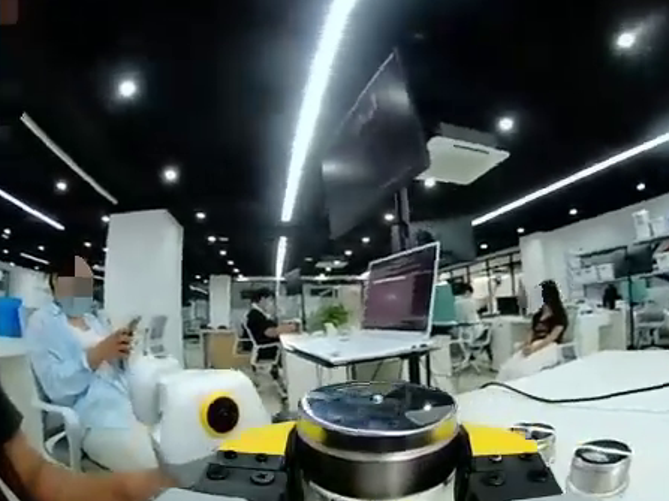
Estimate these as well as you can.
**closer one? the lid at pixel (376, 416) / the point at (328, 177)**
The lid at pixel (376, 416).

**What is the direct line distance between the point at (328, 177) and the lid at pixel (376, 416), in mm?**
I'd say 1083 mm.

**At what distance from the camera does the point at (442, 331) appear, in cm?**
The depth is 205.7 cm.

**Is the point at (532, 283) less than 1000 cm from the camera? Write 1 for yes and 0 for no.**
1

